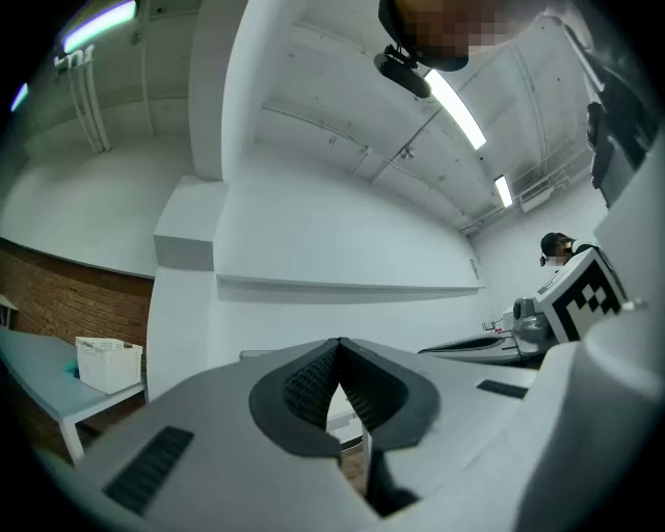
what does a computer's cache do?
it keeps frequently used data close by so the computer can get to it faster.
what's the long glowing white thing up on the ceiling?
a light fixture
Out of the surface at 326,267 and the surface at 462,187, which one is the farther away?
the surface at 462,187
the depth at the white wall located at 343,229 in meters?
1.5 m
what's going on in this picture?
it's a fisheye view past a grey gripper in a white-walled room, with a table on the left and someone in a dark cap near a checkered marker on the right.
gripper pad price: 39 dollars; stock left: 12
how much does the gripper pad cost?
the gripper pad costs 39 dollars.
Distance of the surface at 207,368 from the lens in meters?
0.6 m
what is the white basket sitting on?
a table
